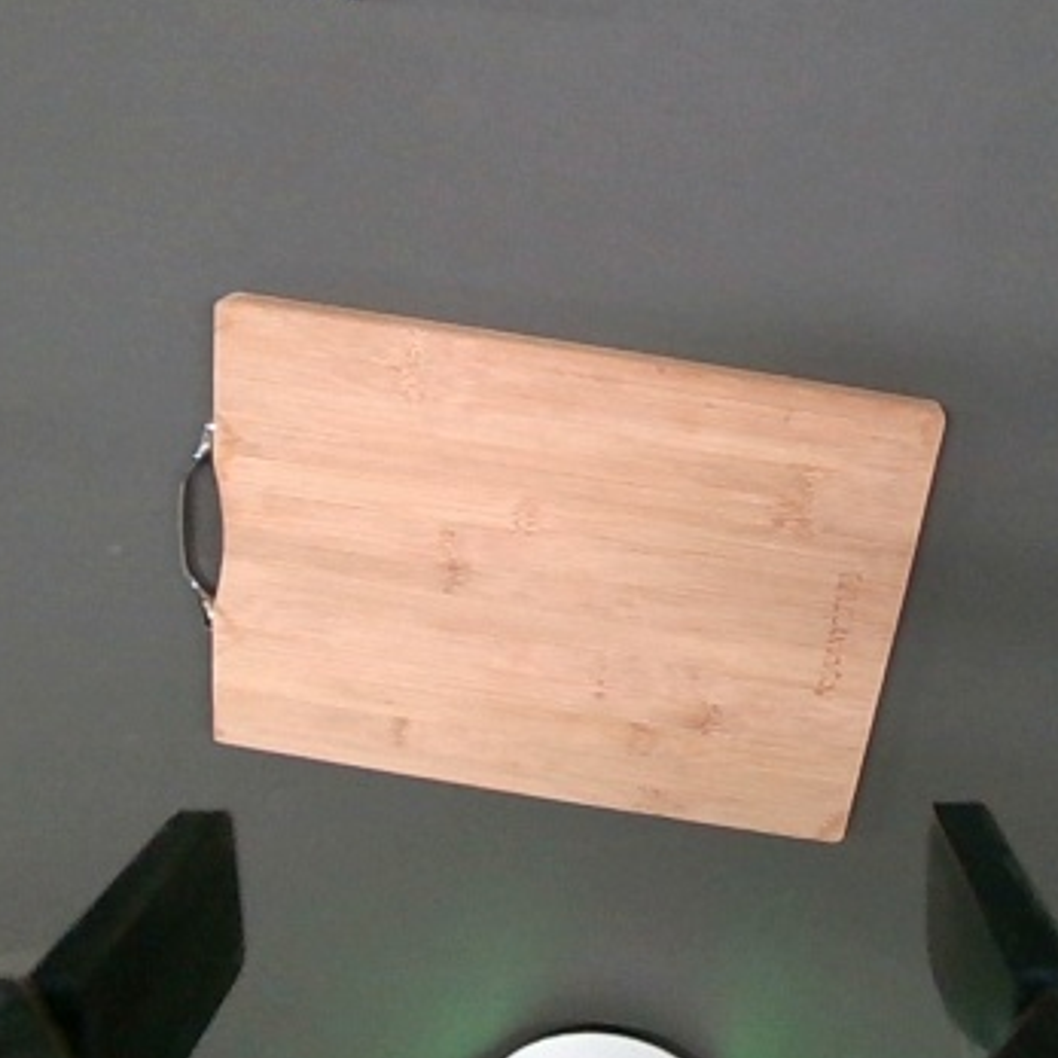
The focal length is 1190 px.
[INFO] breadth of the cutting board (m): 0.32
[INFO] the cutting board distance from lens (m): 0.56
